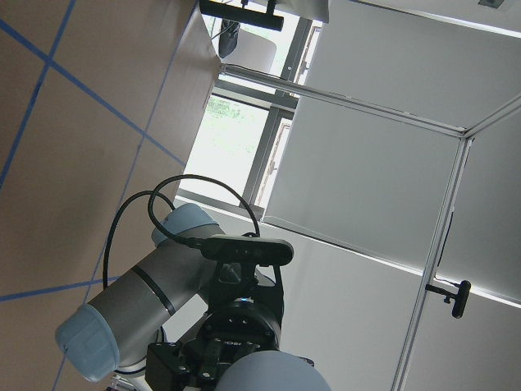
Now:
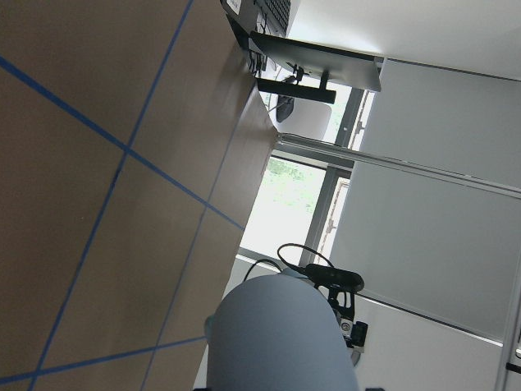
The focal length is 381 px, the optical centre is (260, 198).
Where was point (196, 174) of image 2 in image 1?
[131, 99]
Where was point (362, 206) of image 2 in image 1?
[303, 148]
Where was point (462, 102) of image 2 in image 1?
[403, 46]
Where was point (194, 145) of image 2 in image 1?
[129, 66]
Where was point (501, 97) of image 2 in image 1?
[439, 43]
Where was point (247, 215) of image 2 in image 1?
[188, 151]
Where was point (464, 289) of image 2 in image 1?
[392, 227]
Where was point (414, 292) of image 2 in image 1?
[348, 230]
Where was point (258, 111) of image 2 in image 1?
[200, 36]
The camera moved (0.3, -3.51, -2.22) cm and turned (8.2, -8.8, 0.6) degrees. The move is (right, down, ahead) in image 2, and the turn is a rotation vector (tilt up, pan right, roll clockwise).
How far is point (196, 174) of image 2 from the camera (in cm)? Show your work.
Match in image 1: (131, 99)
Lens distortion: small
Corrected for the turn = (131, 99) rotated by (-8.2, 8.8, -0.6) degrees = (195, 159)
Disparity in y = 159 - 174 = -15 px
Pixels from centre = 159 - 198 = -39 px
Depth = (focal length * move down - pixels from centre * move ahead) / disparity = (381 * (-3.51) - (-39) * (-2.22)) / (-15) = (-1337.31 - 86.58) / (-15) = -1423.89 / (-15) = 94.9 cm
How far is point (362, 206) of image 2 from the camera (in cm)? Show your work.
Match in image 1: (303, 148)
Lens distortion: small
Corrected for the turn = (303, 148) rotated by (-8.2, 8.8, -0.6) degrees = (363, 201)
Disparity in y = 201 - 206 = -5 px, too small to triangulate
Depth by eye ≈ 257.5 cm
